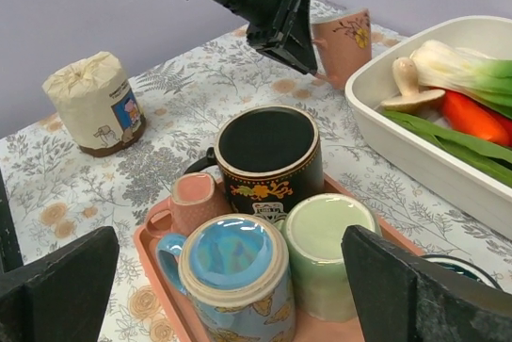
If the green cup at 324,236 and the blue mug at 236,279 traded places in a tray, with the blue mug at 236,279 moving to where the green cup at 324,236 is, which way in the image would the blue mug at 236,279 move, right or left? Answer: Right
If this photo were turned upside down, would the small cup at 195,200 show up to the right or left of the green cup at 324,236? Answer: Right
